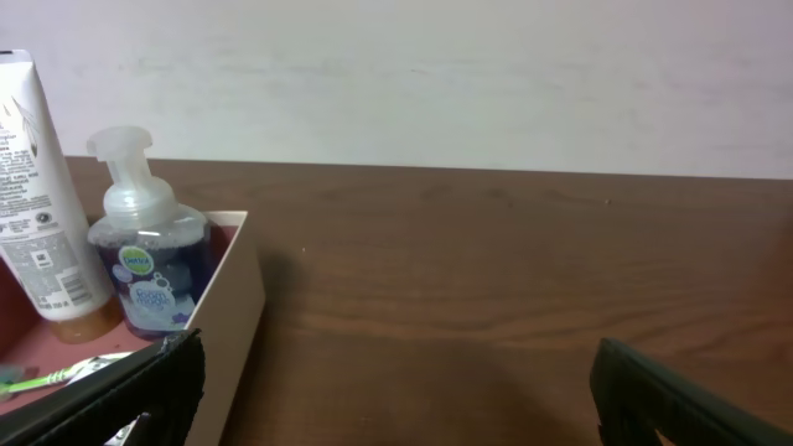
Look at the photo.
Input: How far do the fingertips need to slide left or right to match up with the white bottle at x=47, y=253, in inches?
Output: left by 9.3
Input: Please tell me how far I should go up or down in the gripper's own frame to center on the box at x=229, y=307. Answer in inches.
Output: down by 3.6
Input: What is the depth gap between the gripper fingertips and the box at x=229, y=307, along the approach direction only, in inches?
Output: 5.7
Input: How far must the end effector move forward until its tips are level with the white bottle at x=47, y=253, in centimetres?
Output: 16.4
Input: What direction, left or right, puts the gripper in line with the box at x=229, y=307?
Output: left
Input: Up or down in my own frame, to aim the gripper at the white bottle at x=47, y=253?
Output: down
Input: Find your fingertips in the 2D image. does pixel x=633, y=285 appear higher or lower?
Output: higher
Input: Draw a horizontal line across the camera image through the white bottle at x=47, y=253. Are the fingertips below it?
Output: yes
